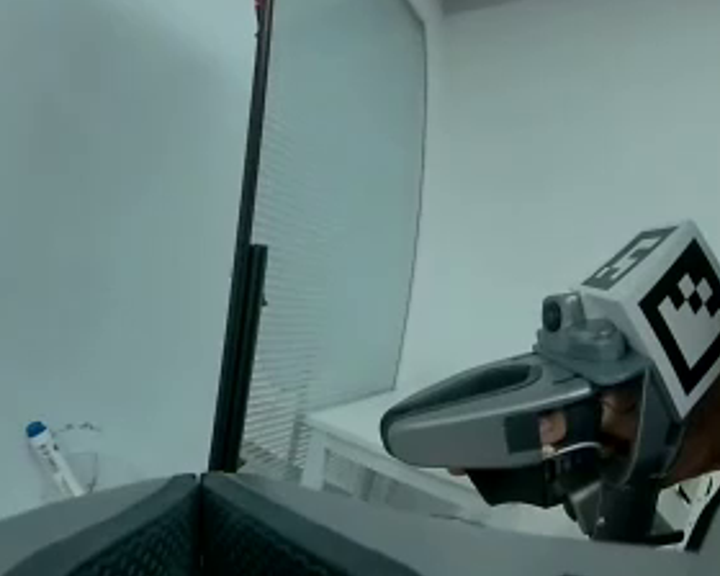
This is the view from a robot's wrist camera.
Prompt: The small marker @ (42, 453) — depth? Use cm. Roughly is fine.
Response: 22

Prompt: For this image, is point (376, 294) less than 270 cm away from the camera? Return a boolean.
Response: True

Prompt: Which sits closer to the camera, point (240, 289) or point (533, 453), in this frame?
Response: point (533, 453)

Prompt: Given 13 cm, is point (122, 145) nearer the camera than that? Return a boolean.
Response: False

